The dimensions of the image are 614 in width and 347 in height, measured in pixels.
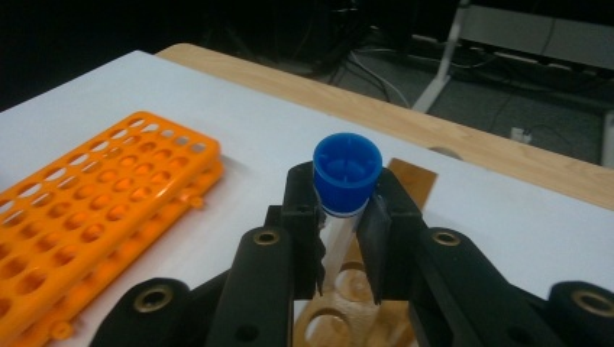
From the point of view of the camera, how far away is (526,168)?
0.376 metres

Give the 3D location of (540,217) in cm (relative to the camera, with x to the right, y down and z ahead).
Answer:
(22.7, 4.3, 30.2)

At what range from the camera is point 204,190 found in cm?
31.2

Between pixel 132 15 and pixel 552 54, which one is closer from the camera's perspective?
pixel 132 15

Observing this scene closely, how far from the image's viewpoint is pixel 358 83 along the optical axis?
167.9 centimetres

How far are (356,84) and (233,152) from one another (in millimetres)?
1419

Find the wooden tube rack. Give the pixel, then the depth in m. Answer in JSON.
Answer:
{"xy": [348, 304], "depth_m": 0.162}

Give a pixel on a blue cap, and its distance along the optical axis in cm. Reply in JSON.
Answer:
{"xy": [348, 172], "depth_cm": 7.5}

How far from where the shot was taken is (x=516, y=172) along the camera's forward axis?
14.60 inches

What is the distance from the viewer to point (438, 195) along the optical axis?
0.323 metres

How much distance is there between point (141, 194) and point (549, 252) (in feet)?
1.191

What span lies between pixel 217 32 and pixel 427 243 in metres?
1.671

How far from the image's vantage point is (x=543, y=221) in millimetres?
299

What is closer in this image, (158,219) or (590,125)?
(158,219)

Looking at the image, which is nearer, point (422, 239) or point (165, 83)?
point (422, 239)

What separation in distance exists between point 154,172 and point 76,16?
1.037 meters

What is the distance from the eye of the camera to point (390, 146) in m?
0.375

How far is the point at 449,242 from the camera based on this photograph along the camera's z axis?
0.230ft

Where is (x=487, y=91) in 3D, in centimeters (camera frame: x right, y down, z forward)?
(92.7, -41.7, 160.3)
